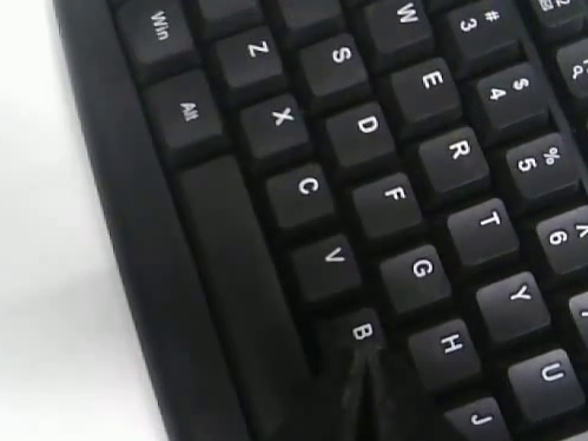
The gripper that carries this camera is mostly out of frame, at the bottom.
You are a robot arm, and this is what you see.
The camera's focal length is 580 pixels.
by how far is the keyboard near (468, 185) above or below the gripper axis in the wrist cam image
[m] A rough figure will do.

0.04 m up

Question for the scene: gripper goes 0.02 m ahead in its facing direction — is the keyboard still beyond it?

yep

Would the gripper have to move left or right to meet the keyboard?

right

